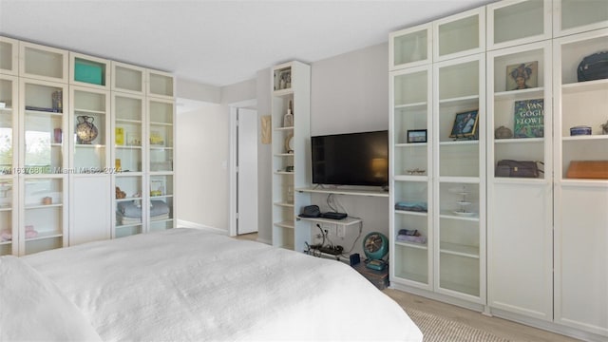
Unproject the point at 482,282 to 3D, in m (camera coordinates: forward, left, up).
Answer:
(2.59, -1.41, -0.88)

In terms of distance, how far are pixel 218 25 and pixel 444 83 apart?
2054mm

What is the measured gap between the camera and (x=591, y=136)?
2168mm

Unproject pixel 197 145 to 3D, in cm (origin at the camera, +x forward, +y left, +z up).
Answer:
(580, 190, 45)

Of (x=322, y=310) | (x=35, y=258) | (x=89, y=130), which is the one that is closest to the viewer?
(x=322, y=310)

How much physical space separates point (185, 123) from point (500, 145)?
514 cm

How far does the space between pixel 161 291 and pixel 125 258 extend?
618 mm

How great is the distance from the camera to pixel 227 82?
4.97 m

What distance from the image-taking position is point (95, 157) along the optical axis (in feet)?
12.4

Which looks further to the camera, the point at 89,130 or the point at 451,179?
the point at 89,130

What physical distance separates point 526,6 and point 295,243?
3.14 meters

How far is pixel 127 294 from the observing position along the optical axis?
4.37 ft

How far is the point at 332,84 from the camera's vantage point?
3875 mm

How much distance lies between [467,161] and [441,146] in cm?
24

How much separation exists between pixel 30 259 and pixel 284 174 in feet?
9.10

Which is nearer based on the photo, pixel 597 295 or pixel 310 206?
pixel 597 295

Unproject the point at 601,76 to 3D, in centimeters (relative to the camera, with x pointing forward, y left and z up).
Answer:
(216, -197, 63)

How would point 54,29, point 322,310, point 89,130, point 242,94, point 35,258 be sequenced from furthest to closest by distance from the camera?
point 242,94, point 89,130, point 54,29, point 35,258, point 322,310

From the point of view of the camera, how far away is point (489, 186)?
2.54 metres

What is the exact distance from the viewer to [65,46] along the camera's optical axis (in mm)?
3414

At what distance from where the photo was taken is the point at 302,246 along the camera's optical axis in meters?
4.02

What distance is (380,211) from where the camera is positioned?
3.52 meters

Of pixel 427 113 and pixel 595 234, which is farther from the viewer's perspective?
pixel 427 113
